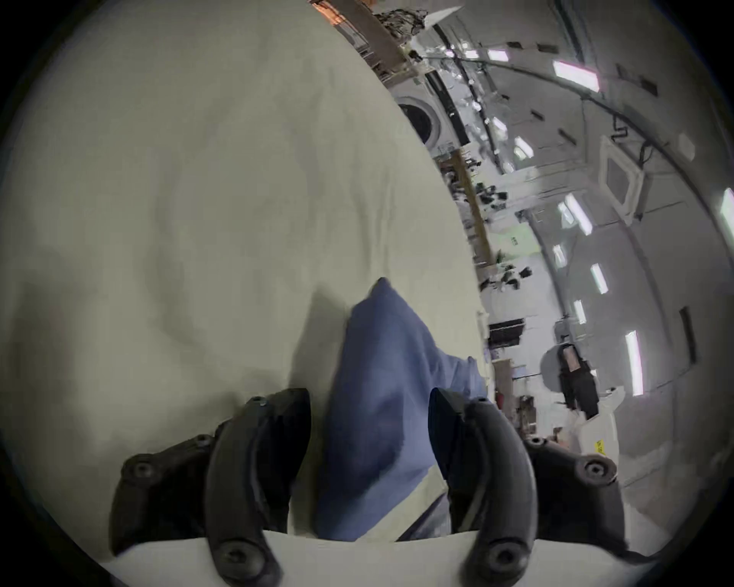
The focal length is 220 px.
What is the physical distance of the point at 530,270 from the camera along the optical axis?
3437 mm

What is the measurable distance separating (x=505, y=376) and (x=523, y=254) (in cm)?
296.5

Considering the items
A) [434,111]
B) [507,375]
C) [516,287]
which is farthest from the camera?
[516,287]

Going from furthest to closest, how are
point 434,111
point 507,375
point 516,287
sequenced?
point 516,287, point 507,375, point 434,111

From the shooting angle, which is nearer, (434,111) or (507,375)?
(434,111)

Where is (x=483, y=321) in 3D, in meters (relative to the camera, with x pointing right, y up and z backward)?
(0.451, -0.107, -0.766)

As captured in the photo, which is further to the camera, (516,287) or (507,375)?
(516,287)

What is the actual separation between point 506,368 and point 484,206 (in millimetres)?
3126

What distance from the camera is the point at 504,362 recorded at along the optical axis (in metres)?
3.050

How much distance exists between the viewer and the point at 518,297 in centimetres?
411.1

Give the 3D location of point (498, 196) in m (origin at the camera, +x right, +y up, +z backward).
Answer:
(2.655, 1.990, -3.624)

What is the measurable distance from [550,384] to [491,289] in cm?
227.3

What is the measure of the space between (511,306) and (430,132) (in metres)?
4.366

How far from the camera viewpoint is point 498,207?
5.707 m

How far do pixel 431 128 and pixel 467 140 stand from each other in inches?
10.40

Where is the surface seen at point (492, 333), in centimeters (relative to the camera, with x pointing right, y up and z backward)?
(371.8, -118.4, -575.6)

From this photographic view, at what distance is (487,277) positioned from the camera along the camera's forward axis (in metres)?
4.000

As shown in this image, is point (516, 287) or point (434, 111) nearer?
point (434, 111)

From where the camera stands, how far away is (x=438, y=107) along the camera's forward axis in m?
0.959

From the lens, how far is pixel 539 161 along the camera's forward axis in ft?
15.948

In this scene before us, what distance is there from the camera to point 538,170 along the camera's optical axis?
15.184ft

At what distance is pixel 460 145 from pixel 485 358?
4.390 feet

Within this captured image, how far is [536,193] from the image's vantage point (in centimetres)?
495.7
